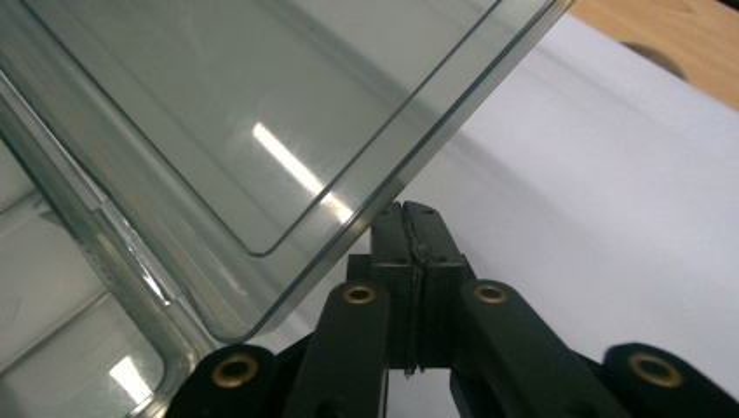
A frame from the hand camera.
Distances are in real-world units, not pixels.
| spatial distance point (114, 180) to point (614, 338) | 15.6 cm |
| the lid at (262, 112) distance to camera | 12.4 cm |
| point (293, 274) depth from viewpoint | 9.7 cm |
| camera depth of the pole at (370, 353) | Not found |
